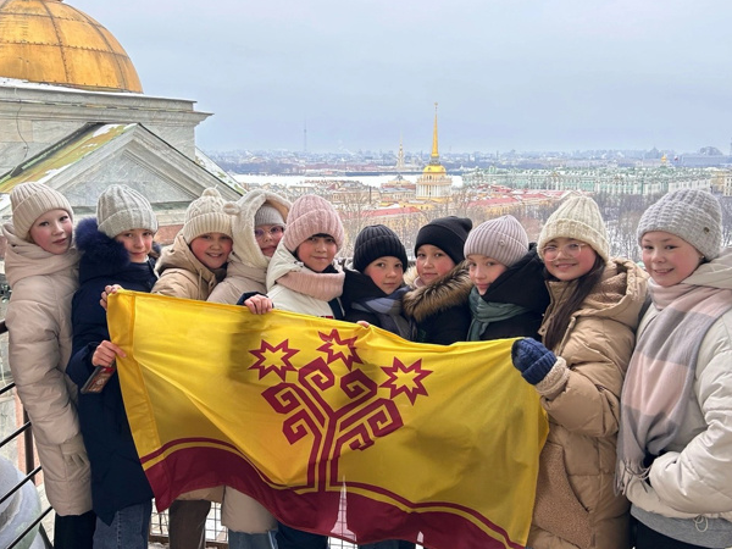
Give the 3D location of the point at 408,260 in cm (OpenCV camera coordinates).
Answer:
(23, -8, 352)

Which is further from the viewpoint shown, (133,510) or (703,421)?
(133,510)

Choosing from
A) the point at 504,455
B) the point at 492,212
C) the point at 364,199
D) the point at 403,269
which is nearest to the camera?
the point at 504,455

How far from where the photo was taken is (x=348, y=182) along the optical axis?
36.2 meters

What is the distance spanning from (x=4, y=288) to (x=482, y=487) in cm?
954

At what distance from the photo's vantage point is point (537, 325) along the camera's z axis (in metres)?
2.93

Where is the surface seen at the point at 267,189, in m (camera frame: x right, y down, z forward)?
(-0.54, -0.47, 3.54)

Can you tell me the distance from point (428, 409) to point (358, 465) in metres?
0.44

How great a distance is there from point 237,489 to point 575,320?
1818mm

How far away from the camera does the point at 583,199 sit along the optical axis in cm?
286

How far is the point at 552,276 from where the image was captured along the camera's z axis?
290 cm

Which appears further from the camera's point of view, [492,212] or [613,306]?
[492,212]

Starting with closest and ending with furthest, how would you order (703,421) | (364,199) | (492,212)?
(703,421)
(492,212)
(364,199)

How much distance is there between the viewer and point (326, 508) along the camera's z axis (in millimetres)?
3073

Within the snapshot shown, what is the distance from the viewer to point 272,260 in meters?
3.29

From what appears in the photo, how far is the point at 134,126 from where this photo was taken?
39.3 ft

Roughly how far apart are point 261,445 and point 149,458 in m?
0.56

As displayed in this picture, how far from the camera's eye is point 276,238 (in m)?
3.46

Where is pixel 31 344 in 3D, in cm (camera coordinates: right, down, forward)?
(-152, 32, 287)

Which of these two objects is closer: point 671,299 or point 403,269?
point 671,299

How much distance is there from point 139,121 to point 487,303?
1219 cm

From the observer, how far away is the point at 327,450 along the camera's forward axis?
9.96 feet

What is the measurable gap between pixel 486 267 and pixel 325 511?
137cm
